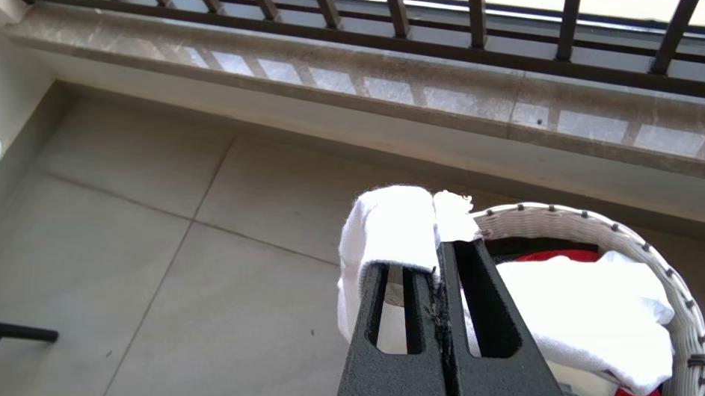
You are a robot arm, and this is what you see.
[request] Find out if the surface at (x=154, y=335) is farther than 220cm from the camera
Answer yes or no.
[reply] no
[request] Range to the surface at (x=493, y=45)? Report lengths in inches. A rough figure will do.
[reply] Depth: 29in.
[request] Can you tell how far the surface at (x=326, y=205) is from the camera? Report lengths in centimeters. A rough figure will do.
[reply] Its depth is about 109cm.
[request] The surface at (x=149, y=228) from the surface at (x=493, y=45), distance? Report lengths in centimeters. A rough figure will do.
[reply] Approximately 91cm.
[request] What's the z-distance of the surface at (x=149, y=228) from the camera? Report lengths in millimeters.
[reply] Somewhere near 1218mm.
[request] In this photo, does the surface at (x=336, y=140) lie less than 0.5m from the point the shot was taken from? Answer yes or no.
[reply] no
